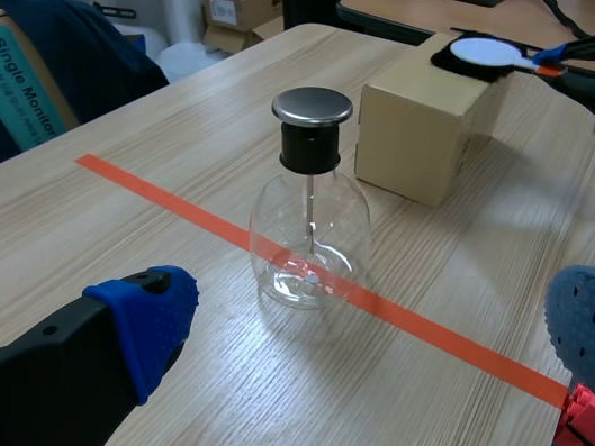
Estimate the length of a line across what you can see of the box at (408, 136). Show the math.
Real span ≈ 13.0 cm
Opposite edges: (373, 184), (455, 74)
Apparent span = √((455 - 373)² + (184 - 74)²) = 137 px
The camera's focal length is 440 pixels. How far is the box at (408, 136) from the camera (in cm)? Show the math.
Depth = focal length · real span / apparent span = 440 · 13.0 / 137 = 41.8 cm
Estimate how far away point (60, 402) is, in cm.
7.1
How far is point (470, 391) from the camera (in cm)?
30.6
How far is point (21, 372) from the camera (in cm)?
6.4
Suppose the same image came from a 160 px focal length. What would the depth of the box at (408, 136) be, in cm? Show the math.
Depth = focal length · real span / apparent span = 160 · 13.0 / 137 = 15.2 cm
